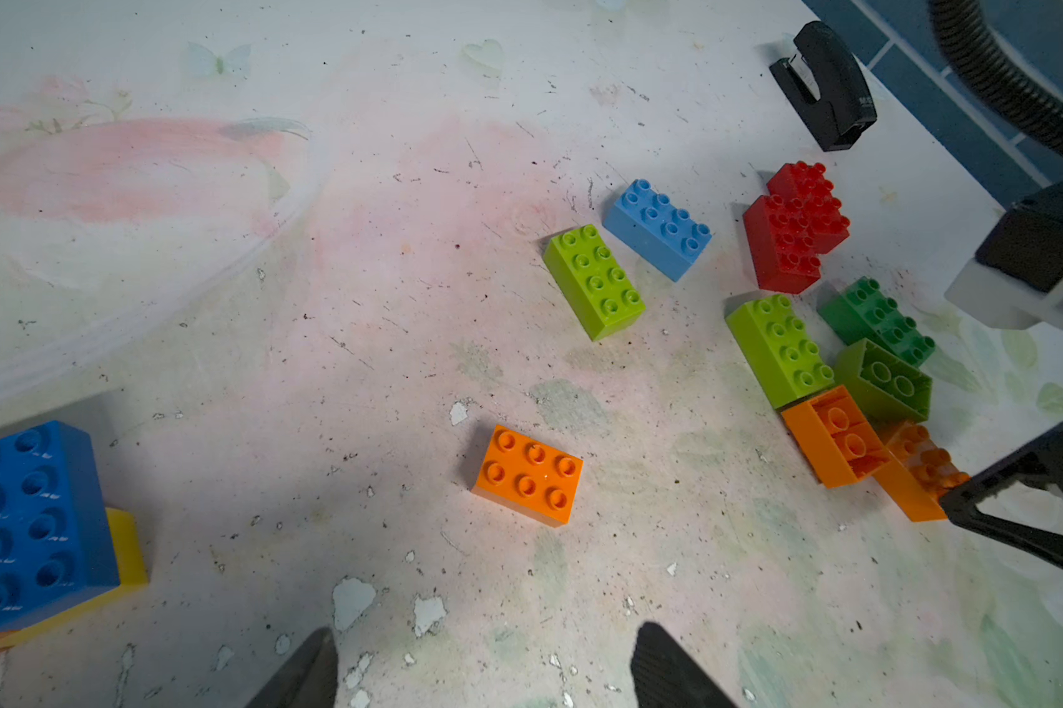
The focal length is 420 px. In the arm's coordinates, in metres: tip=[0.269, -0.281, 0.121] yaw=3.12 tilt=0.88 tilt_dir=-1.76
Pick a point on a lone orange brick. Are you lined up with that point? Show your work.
Lone orange brick: at (529, 473)
Spot straight below the gripper: (442, 604)
Error right in the image ≈ 0.038 m
Error up in the image ≈ 0.053 m
Image right, in the arm's axes = (cos(yaw), sin(yaw)) = (cos(3.12), sin(3.12)) = (-1.000, 0.022)
Image up, in the arm's axes = (-sin(yaw), cos(yaw)) = (-0.022, -1.000)
Move = error right × image right + error up × image up = 0.038 × (-1.000, 0.022) + 0.053 × (-0.022, -1.000) = (-0.039, -0.052) m
Target = tip + move = (0.269, -0.281) + (-0.039, -0.052) = (0.230, -0.333) m
Length of the move = √((-0.039)² + (-0.052)²) = 0.065 m
Lined up (within 0.02 m)? 0.065 ≥ 0.02, so no
